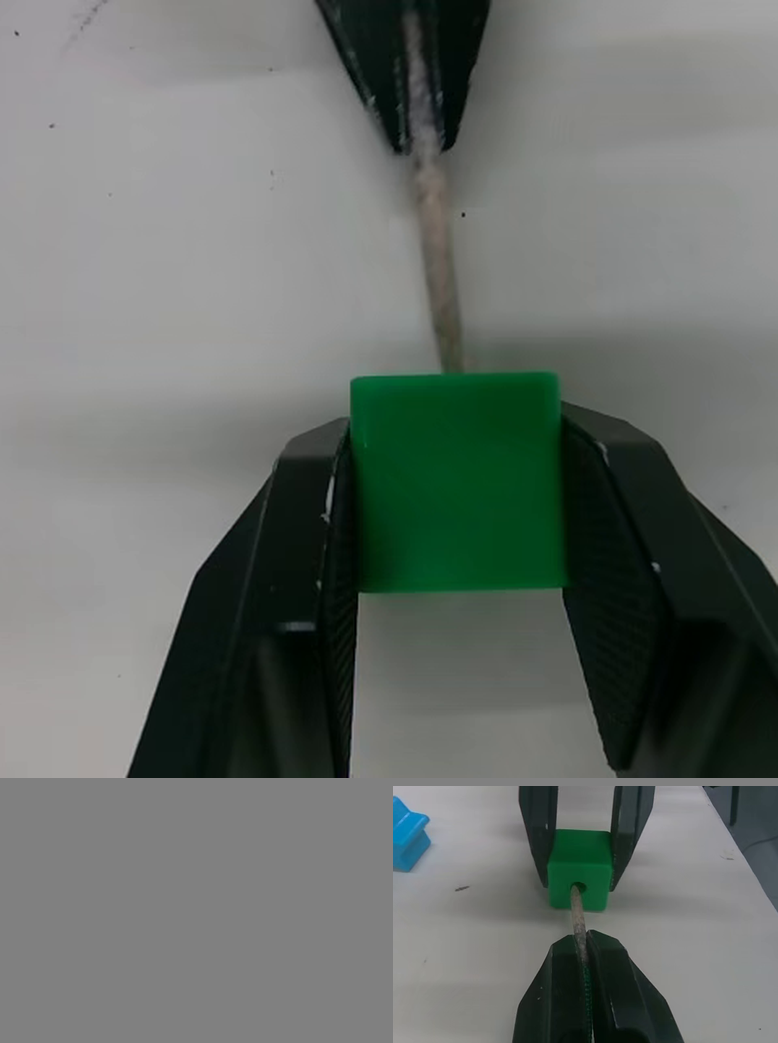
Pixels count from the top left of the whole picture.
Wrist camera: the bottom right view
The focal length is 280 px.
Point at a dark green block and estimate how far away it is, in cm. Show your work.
Pixel: (580, 878)
Opposite edges: (547, 868), (612, 872)
Apparent span = sqrt((612 - 547)**2 + (872 - 868)**2) = 65 px
True span ~ 2.7 cm
Distance = focal length * true span / apparent span = 280 * 2.7 / 65 = 11.6 cm
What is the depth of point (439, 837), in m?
0.18
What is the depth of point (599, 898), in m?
0.13
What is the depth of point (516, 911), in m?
0.14
